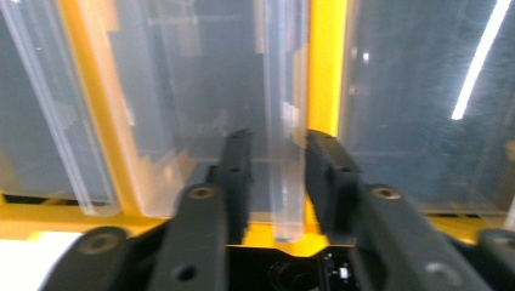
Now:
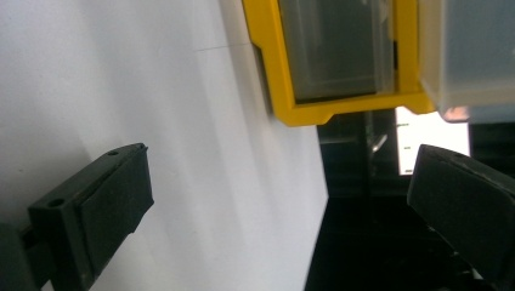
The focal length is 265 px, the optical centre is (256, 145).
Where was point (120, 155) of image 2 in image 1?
on the gripper
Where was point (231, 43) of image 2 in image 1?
out of view
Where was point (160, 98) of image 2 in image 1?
out of view
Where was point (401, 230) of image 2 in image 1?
hidden
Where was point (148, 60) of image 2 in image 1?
out of view
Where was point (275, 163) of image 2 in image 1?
out of view
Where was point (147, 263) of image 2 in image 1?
out of view
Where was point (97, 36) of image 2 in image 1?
out of view
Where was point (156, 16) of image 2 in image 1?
out of view
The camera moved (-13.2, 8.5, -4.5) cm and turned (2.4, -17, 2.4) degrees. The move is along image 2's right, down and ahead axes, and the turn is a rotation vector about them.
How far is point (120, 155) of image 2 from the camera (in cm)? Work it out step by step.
In image 1: it moves with the camera, so can't triangulate
Depth by eye ≈ 7.3 cm
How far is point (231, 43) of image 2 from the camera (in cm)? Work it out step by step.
In image 1: out of view, so can't triangulate
Depth by eye ≈ 18.6 cm
